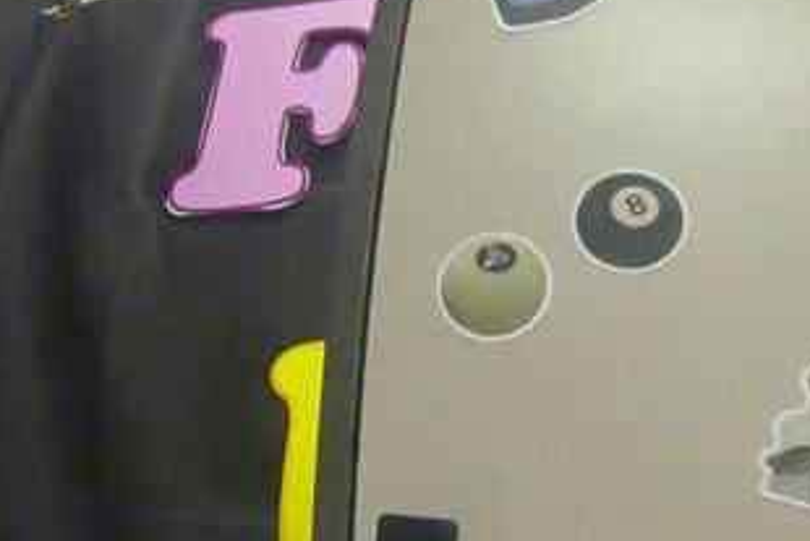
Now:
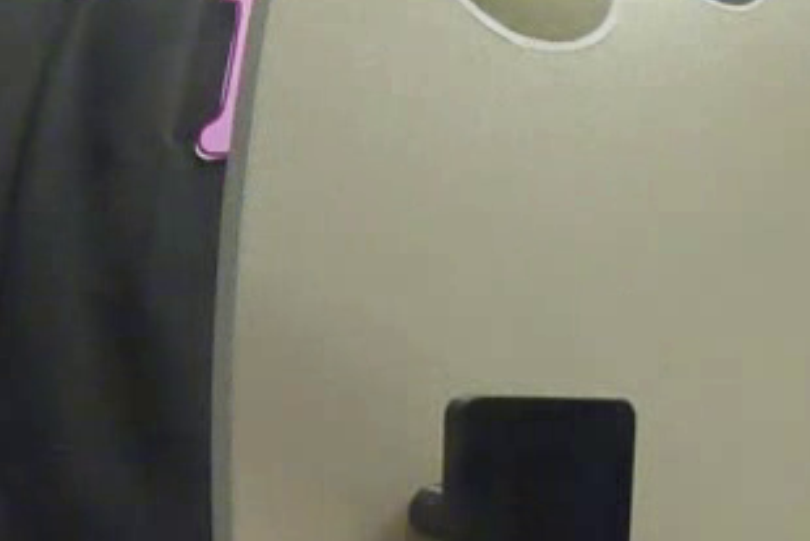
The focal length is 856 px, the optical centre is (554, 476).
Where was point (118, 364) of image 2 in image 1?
[69, 432]
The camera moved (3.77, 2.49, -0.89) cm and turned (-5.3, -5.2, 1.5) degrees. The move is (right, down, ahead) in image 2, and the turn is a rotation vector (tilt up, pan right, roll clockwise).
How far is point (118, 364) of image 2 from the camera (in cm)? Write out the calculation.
Same point in image 1: (69, 432)
Lens distortion: too large to triangulate
Depth ≈ 85.0 cm
